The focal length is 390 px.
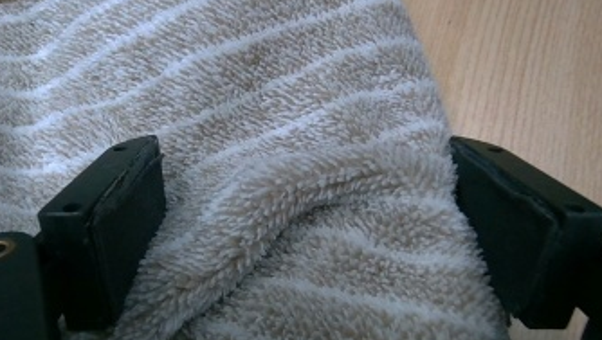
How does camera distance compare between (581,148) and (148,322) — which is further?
(581,148)

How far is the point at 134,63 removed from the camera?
116 millimetres

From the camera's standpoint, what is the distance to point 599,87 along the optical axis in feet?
0.418

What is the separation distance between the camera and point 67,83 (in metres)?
0.121

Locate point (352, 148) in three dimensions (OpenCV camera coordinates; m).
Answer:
(0.012, -0.005, 0.096)

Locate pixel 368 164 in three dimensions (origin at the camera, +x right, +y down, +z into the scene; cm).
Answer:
(1.6, -0.1, 9.3)

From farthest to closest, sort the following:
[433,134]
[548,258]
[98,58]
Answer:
[98,58]
[433,134]
[548,258]

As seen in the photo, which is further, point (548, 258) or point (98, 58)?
point (98, 58)

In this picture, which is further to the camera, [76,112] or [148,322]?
[76,112]

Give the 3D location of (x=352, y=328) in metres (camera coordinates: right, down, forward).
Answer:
(0.010, 0.032, 0.079)

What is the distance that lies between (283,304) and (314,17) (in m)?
0.085

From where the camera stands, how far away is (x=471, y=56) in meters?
0.133

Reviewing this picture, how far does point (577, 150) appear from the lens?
0.389 ft

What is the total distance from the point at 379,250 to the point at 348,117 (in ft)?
0.115

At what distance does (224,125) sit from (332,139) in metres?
0.029

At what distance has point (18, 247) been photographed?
6.2cm

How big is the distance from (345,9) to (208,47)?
44 mm

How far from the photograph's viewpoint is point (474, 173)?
0.090 m

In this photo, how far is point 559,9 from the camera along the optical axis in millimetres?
141

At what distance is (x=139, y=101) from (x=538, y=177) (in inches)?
3.91

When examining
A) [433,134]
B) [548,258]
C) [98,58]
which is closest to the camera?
[548,258]

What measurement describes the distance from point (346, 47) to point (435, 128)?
0.035 m

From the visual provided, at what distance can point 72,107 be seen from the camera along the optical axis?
0.374ft
